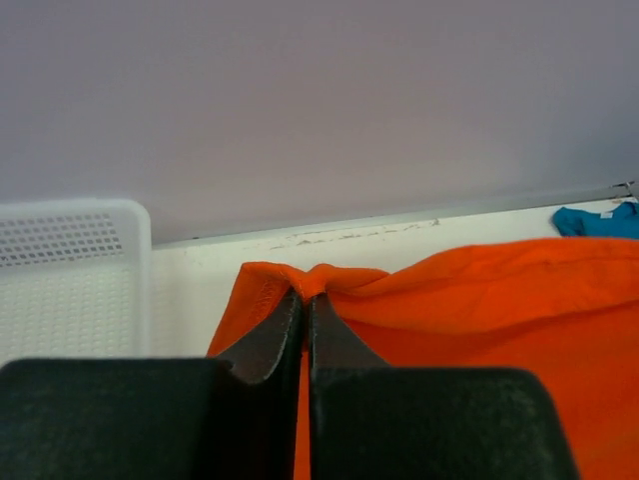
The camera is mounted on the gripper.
* **depth order the surface at x=180, y=218 vs the surface at x=216, y=75 - farther:** the surface at x=180, y=218
* **z offset the surface at x=35, y=95 from the surface at x=535, y=304:** 8.7 cm
* **distance camera to the surface at x=72, y=104:** 35.8 cm
* **the surface at x=76, y=44 depth estimate:** 31.4 cm
* **distance from camera to the surface at x=26, y=77:** 32.8 cm
* **the surface at x=216, y=75–the surface at x=76, y=44 distance:** 11.3 cm
